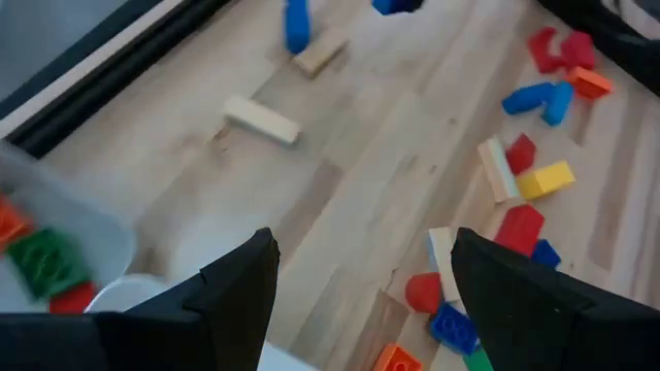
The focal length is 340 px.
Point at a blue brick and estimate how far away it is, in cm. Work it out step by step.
Pixel: (452, 328)
Endpoints: (436, 317), (477, 346)
Span in pixels = √((477 - 436)² + (346 - 317)²) = 50 px
Physical span ≈ 4.8 cm
Distance from the camera = focal length · physical span / span in pixels = 340 · 4.8 / 50 = 32.6 cm
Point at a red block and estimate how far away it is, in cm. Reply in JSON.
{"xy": [519, 232], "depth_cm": 36.6}
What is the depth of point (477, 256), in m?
0.088
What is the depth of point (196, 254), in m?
0.295
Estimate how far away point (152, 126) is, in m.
0.317
